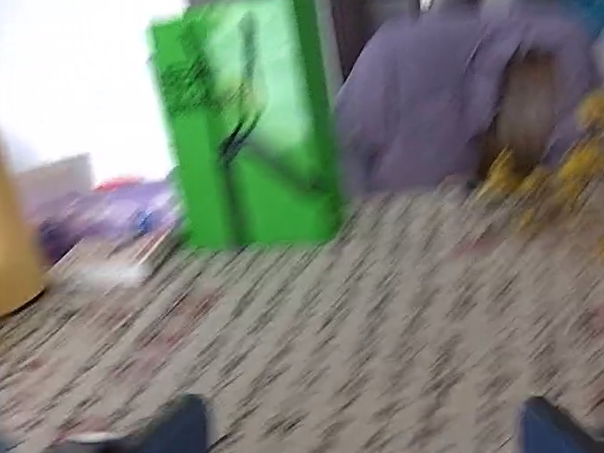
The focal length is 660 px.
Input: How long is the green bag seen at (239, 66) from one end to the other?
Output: That's around 26.9 cm.
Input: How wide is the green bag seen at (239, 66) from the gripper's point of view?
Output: Best guess: 18.3 cm.
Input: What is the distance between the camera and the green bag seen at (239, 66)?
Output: 66.2 cm, roughly.
